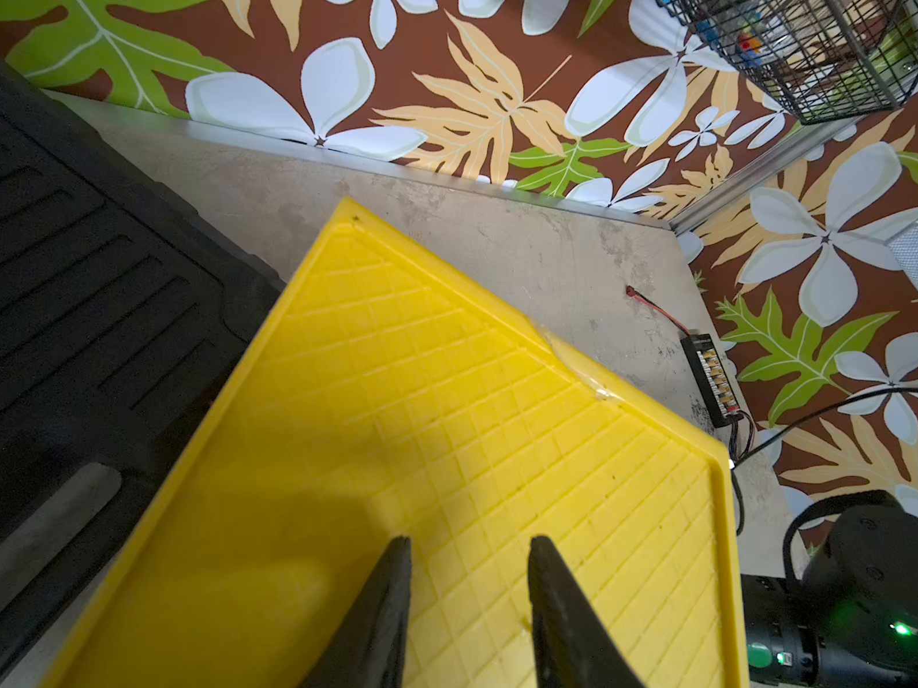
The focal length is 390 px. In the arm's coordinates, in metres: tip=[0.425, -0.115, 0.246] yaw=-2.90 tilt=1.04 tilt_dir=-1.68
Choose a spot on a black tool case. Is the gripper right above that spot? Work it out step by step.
Black tool case: pixel (44, 270)
Where the gripper would land: (459, 559)
Offset right in the image ≈ -0.160 m
Offset up in the image ≈ 0.118 m
Image right, in the arm's axes = (cos(yaw), sin(yaw)) = (cos(-2.90), sin(-2.90)) = (-0.971, -0.239)
Image up, in the arm's axes = (-sin(yaw), cos(yaw)) = (0.239, -0.971)
Move = offset right × image right + offset up × image up = -0.160 × (-0.971, -0.239) + 0.118 × (0.239, -0.971) = (0.184, -0.076) m
Target = tip + move = (0.425, -0.115) + (0.184, -0.076) = (0.609, -0.191) m
Length of the move = √(0.184² + (-0.076)²) = 0.199 m
Lined up (within 0.02 m)? 0.199 ≥ 0.02, so no
